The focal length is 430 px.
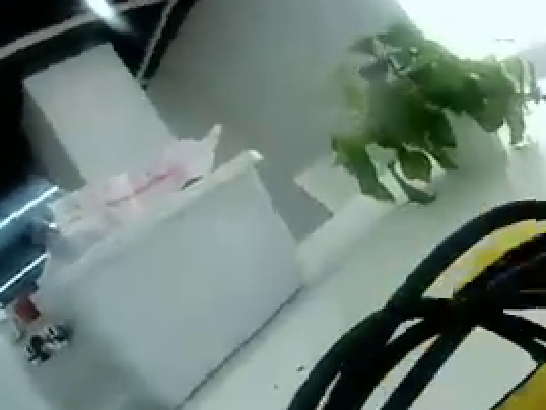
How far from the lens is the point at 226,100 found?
352.8 cm

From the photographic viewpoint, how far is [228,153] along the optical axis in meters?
3.821

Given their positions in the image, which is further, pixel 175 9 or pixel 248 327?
pixel 175 9

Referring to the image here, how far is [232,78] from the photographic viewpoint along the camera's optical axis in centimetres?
334.4

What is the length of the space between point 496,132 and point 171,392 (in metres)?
0.691

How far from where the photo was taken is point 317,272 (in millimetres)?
762

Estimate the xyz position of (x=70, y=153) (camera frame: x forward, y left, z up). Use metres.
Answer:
(2.656, 1.349, 0.407)

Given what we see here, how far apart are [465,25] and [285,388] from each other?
2.208m

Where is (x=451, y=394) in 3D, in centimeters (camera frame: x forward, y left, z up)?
(24.0, -11.7, -11.8)

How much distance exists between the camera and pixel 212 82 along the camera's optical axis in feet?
11.641

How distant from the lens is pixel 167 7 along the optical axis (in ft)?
10.822

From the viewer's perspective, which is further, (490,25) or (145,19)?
(145,19)

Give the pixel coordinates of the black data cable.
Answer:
(337, 400)

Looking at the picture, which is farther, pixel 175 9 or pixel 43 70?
pixel 175 9

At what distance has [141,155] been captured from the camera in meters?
2.913

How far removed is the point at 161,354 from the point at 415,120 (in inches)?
21.68

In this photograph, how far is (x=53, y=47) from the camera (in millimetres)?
2766

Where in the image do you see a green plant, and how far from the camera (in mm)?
[429, 116], 687 mm

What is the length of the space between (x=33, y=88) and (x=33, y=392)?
2799mm
